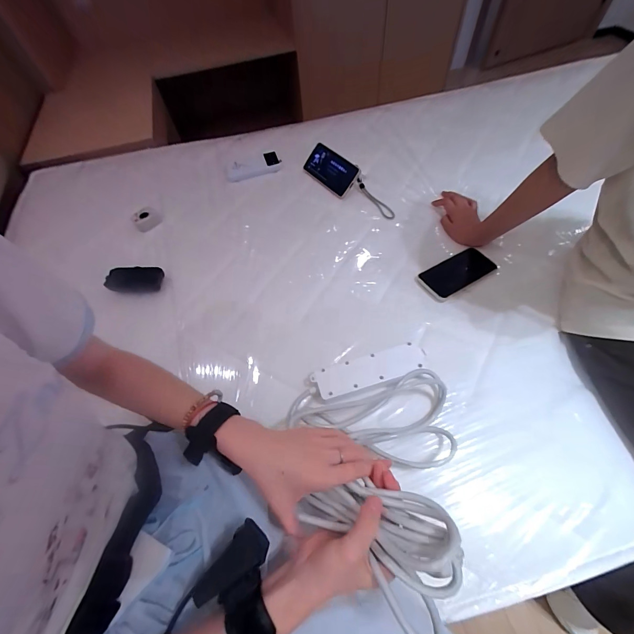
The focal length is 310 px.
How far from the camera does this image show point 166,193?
0.88 m

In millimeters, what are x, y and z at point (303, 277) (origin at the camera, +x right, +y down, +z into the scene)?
(-30, -88, 675)

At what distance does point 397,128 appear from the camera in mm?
912

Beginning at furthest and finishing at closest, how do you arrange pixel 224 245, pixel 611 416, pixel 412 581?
pixel 224 245 > pixel 611 416 > pixel 412 581

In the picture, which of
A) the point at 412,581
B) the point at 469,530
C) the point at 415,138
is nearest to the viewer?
the point at 412,581

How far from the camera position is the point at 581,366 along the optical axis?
500 mm

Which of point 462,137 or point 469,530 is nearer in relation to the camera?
point 469,530

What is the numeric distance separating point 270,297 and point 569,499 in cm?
57.8

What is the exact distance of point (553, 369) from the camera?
0.51 metres

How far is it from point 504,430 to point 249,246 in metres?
0.64

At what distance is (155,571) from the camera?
29.6 cm

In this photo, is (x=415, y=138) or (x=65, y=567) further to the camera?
(x=415, y=138)

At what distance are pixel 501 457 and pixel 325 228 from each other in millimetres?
559

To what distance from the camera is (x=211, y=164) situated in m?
0.90

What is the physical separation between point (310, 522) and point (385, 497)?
0.08 m

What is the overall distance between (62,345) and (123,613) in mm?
244

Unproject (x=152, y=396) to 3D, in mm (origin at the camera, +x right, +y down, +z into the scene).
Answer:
(-186, 90, 346)

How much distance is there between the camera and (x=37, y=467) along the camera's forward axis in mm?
196

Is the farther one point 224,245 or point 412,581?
point 224,245

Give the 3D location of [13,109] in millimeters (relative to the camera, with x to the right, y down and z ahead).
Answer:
(-1078, -736, 1084)

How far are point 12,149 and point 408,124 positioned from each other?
4.227ft

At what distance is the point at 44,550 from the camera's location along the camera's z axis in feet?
0.64

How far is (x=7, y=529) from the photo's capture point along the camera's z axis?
0.18m
